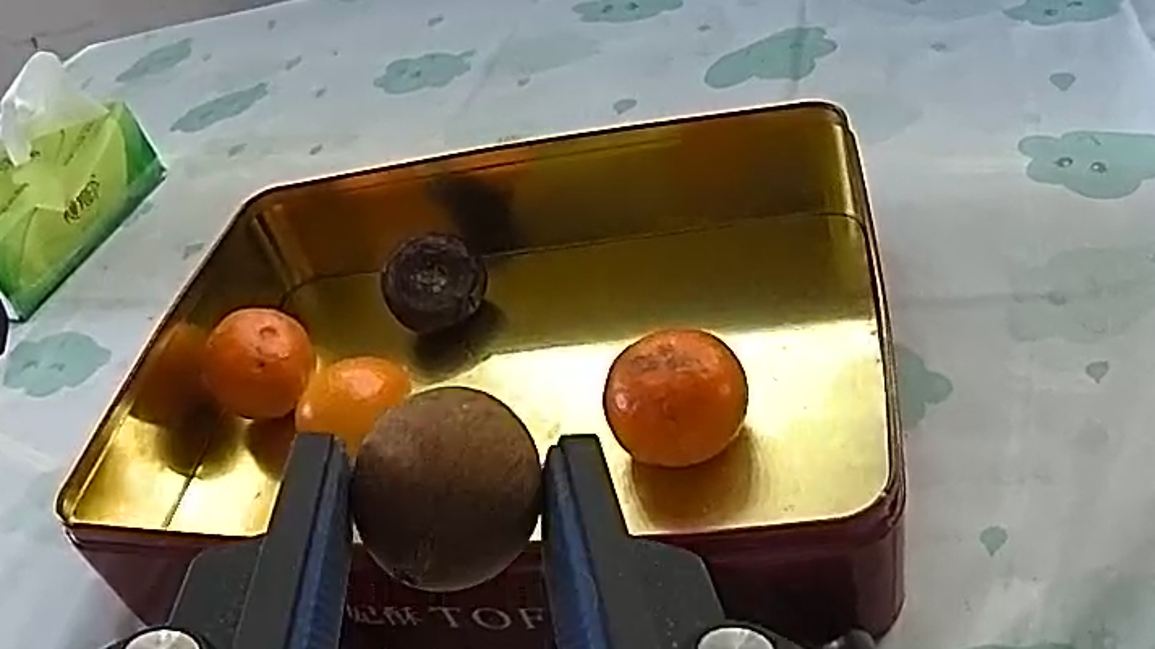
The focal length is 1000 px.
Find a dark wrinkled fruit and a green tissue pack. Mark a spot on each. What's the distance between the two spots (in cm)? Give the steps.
Dark wrinkled fruit: at (428, 282), depth ≈ 36.3 cm
Green tissue pack: at (59, 165), depth ≈ 52.0 cm
Difference in the image plane ≈ 21.3 cm
Depth difference = 52.0 − 36.3 = 15.7 cm
Straight-line distance = √(difference in the image plane² + depth difference²) = √(21.3² + 15.7²) = 26.5 cm
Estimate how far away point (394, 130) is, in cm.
53.0
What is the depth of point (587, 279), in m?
0.37
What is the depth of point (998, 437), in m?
0.25
